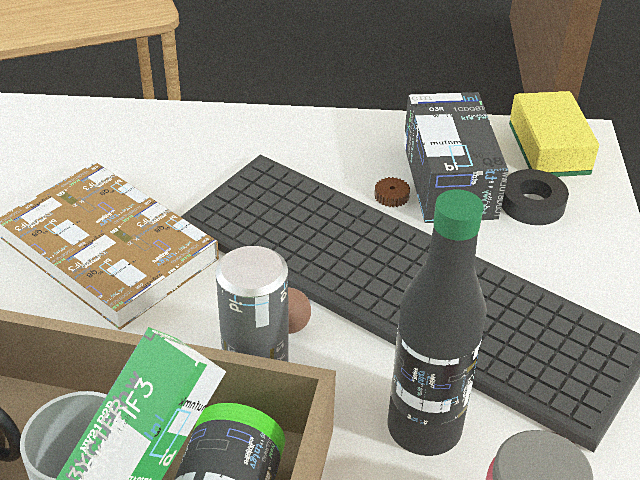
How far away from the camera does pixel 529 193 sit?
37.92 inches

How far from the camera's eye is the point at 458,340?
0.638 metres

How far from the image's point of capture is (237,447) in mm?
648

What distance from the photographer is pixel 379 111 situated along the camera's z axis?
1.065 meters

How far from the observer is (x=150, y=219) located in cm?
88.8

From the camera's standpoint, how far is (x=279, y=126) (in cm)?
104.1

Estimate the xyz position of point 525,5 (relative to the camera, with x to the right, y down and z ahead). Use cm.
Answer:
(56.9, -65.0, 260.3)

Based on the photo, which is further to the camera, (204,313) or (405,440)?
(204,313)

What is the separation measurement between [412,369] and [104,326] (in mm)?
296

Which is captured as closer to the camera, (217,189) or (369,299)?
(369,299)

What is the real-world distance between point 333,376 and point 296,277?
0.578 ft

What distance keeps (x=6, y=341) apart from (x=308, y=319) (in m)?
0.246

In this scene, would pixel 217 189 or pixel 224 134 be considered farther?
pixel 224 134

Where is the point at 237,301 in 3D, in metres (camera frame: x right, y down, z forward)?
(-0.059, 0.044, 0.676)

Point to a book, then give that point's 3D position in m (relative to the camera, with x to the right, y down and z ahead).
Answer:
(108, 243), at (-0.194, 0.003, 0.862)

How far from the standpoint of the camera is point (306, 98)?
252.8 cm

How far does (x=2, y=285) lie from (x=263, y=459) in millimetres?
338

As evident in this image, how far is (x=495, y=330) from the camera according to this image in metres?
0.802
